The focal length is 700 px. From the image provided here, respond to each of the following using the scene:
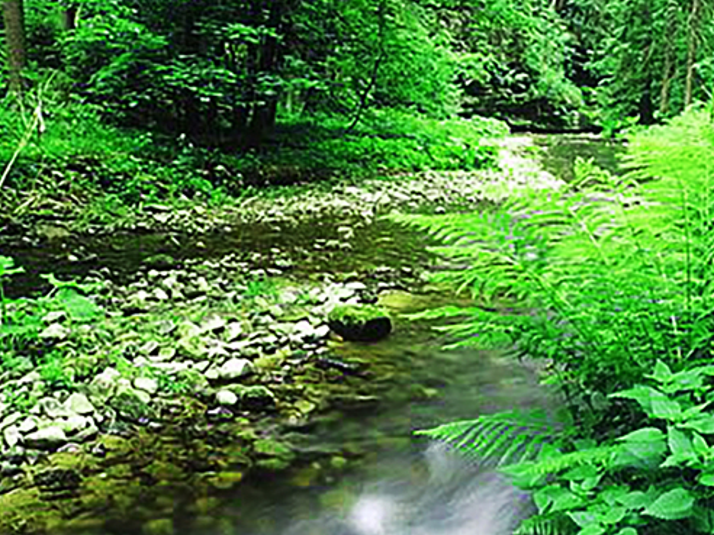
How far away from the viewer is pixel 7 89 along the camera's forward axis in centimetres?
1218

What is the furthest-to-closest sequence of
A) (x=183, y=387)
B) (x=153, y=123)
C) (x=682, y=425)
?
1. (x=153, y=123)
2. (x=183, y=387)
3. (x=682, y=425)

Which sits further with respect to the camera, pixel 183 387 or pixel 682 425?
pixel 183 387

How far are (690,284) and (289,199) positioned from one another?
409 inches

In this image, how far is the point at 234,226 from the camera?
10794 mm

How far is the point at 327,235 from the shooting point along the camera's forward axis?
35.6 ft

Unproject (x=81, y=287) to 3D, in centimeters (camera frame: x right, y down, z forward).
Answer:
(-281, 25, 730)

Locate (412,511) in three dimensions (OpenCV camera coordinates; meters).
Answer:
(0.36, 1.58, 4.34)

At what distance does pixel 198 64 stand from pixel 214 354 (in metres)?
7.86

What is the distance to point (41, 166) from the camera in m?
10.5

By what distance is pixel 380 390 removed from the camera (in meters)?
5.93

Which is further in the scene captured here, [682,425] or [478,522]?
[478,522]

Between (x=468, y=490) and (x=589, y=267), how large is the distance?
215 centimetres

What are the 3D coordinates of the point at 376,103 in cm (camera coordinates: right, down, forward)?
(50, -393, 1814)

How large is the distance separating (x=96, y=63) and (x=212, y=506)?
12.3m

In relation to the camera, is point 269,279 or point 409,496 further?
point 269,279

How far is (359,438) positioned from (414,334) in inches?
82.4

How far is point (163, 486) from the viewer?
4404 millimetres

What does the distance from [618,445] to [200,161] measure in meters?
11.6

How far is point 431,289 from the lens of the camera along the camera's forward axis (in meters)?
8.72

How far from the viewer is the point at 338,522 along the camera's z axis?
422 cm

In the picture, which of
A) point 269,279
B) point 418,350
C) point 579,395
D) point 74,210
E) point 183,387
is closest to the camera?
point 579,395

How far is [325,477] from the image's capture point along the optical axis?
184 inches
